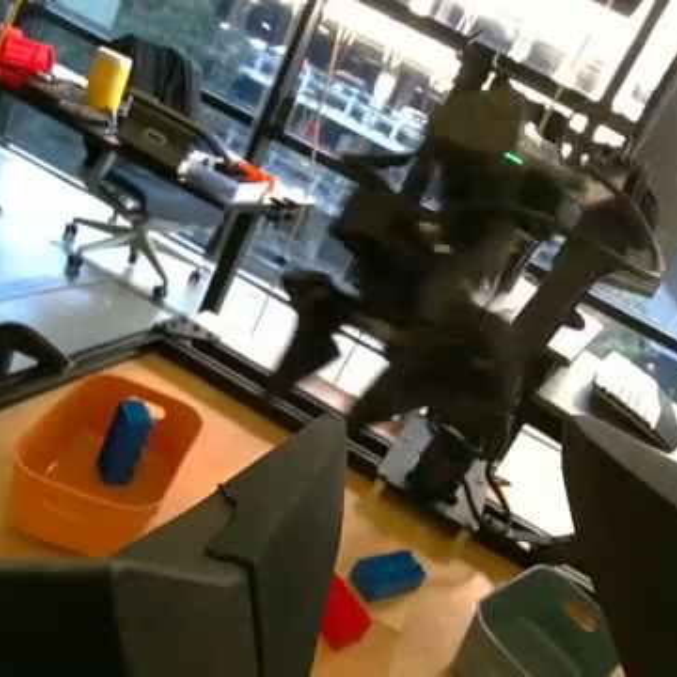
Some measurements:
Question: Please give the horizontal and the vertical move that line up the jaws with the orange tray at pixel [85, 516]. (Unit: inches) Round it. Format: JSON Use signs: + is right and down.
Answer: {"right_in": -9, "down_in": 8}

Question: How should the TCP move, along its own three axes, to reach the red block at pixel [345, 619] (inches)? Round it. Format: JSON Positive means right and down and forward.
Answer: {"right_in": -2, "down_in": 12, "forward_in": 11}

Question: Quick one: fingertip distance to the blue block at pixel [132, 424] (inches)? Round it. Format: JSON
Answer: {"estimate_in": 18}

Question: How much reach is still needed along the approach axis to get level with the orange tray (inches)? Round it. Format: JSON
Answer: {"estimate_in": 10}

